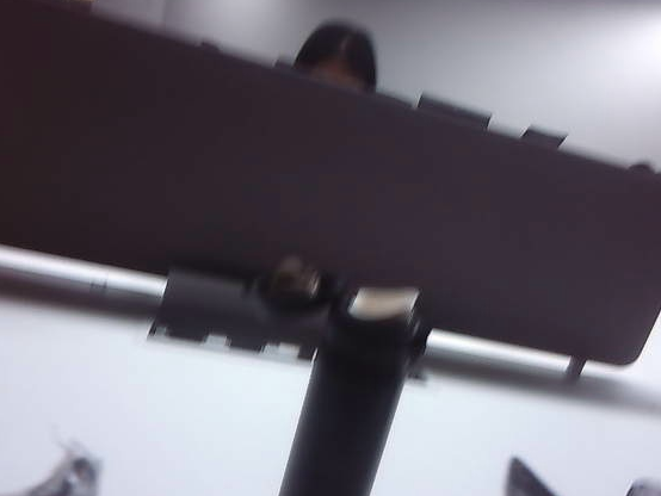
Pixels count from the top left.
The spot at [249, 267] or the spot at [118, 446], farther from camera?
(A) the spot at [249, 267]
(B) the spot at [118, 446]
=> (A) the spot at [249, 267]
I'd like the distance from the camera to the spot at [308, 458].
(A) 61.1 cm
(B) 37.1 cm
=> (B) 37.1 cm
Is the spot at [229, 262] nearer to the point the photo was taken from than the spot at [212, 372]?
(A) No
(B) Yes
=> (A) No
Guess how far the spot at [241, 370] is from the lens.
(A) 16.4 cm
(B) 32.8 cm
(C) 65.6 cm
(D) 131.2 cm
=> (C) 65.6 cm
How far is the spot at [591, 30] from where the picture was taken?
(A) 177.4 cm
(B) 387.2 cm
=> (B) 387.2 cm
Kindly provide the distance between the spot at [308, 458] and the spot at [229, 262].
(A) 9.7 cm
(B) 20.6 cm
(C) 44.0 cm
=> (C) 44.0 cm
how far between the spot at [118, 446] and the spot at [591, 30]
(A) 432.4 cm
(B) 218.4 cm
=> (A) 432.4 cm
